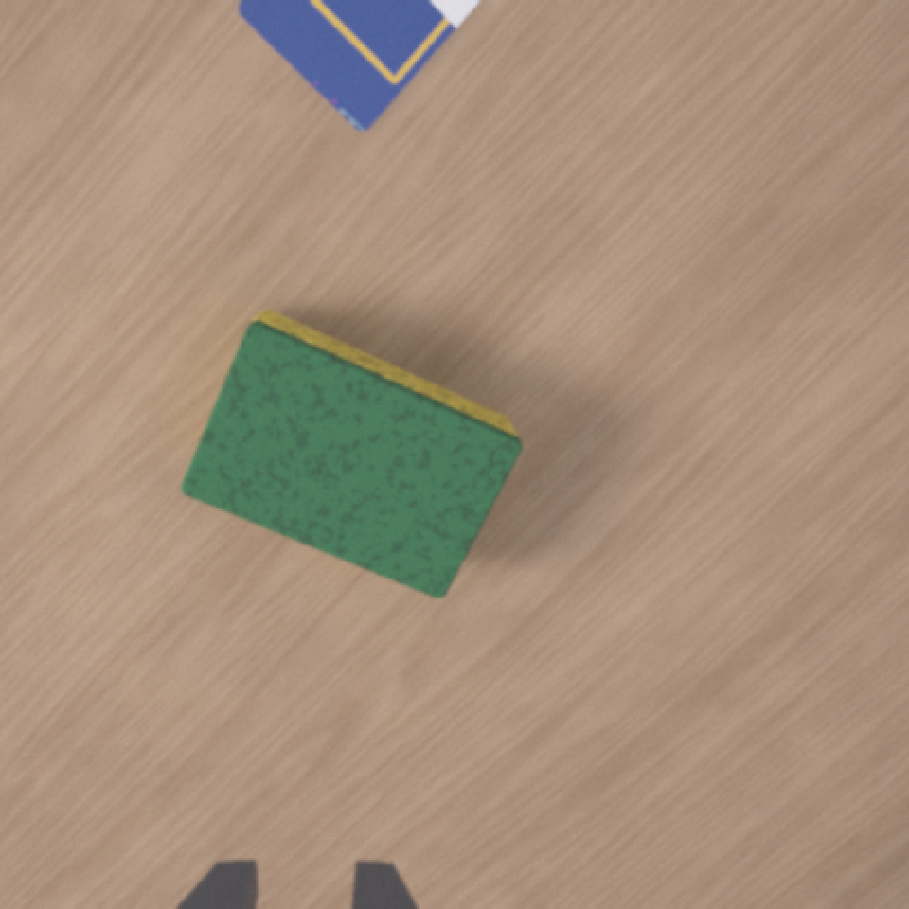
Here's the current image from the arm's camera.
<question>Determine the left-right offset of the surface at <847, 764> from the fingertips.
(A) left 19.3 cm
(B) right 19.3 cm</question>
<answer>B</answer>
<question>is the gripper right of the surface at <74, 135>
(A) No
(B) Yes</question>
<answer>B</answer>
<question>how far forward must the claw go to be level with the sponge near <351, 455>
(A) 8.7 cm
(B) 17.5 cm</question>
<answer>B</answer>
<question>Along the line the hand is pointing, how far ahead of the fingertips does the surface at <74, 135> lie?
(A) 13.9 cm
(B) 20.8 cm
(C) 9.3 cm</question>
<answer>B</answer>
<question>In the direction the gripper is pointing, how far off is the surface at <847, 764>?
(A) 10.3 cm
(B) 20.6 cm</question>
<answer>B</answer>
